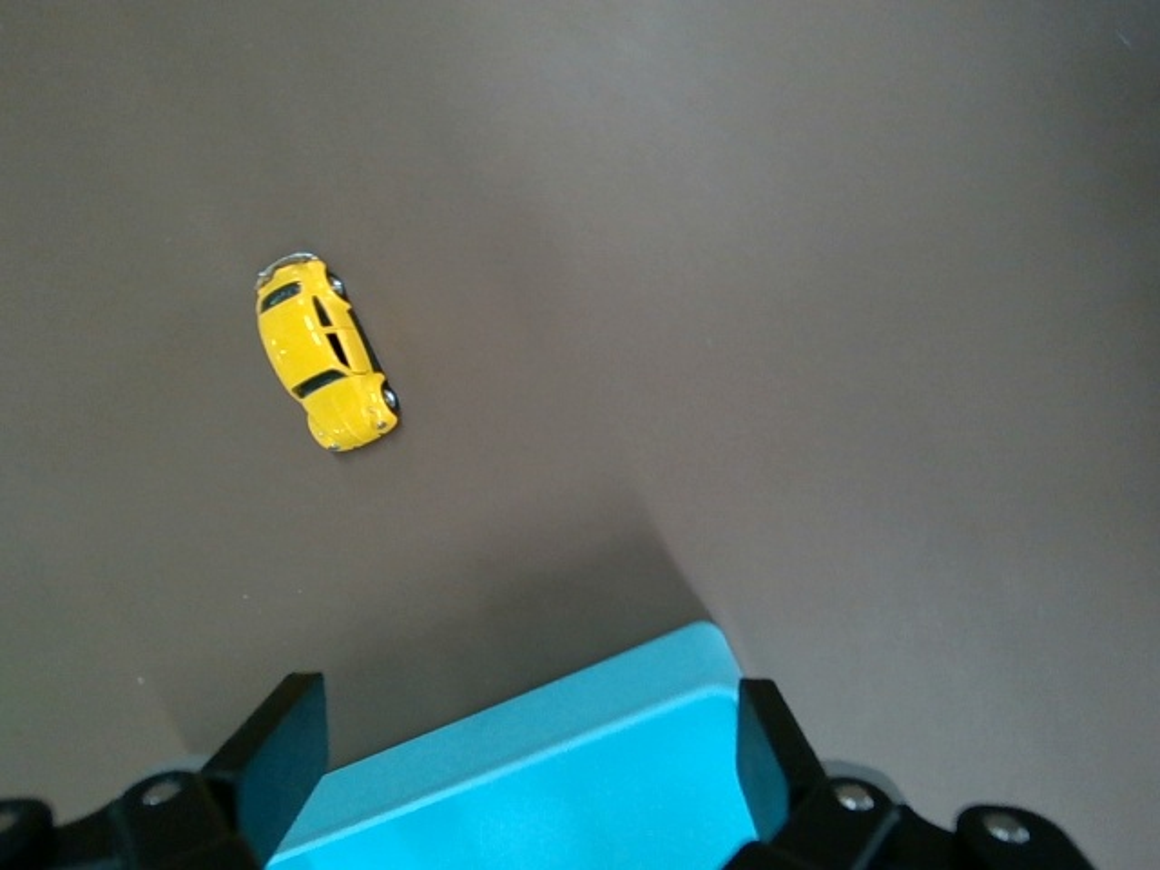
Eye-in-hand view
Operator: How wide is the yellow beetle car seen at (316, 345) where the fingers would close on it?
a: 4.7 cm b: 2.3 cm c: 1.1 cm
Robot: a
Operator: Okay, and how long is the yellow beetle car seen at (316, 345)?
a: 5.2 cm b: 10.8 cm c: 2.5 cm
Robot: b
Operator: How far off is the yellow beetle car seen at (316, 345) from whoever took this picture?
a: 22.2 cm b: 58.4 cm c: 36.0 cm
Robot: c
